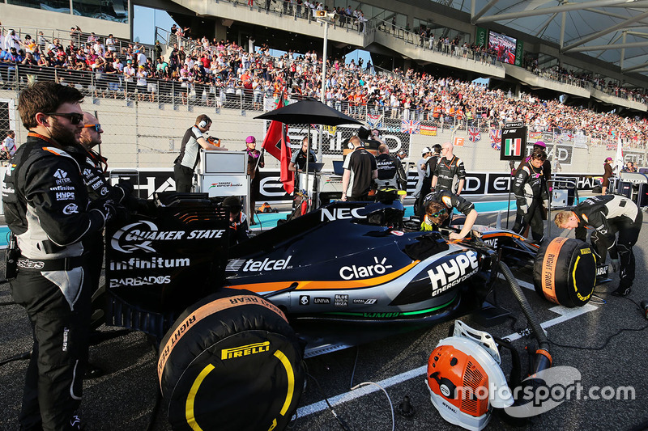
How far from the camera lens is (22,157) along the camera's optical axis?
1.72 meters

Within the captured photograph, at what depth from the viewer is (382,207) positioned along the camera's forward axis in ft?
11.4

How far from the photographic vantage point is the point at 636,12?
29922 millimetres

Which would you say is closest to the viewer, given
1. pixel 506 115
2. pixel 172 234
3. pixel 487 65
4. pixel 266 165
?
pixel 172 234

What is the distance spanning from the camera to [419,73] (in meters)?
29.4

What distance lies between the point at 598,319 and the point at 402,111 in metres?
13.4

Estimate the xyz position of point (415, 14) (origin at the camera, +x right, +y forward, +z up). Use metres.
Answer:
(6.99, 30.47, 15.33)

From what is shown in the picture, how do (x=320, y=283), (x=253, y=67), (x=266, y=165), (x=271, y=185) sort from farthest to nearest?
(x=253, y=67) > (x=266, y=165) > (x=271, y=185) > (x=320, y=283)

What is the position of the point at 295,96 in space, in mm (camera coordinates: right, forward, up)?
(-854, 11906, 3537)

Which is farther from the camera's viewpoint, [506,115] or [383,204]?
[506,115]

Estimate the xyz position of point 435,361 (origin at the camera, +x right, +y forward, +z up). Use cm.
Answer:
(62, 222, -81)

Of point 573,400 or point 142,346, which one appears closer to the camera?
point 573,400

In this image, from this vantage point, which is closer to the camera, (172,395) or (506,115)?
(172,395)

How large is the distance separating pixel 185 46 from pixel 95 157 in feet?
57.0

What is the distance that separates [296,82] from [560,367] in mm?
16663

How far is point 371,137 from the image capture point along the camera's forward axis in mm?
8188

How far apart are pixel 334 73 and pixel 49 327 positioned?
2015 cm

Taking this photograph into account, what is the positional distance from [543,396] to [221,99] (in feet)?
42.5

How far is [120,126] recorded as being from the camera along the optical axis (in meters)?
11.1

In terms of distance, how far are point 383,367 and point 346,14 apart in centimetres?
2726

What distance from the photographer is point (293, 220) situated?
3.01 m

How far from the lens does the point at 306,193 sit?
7418 mm

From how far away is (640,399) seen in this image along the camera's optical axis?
250 cm
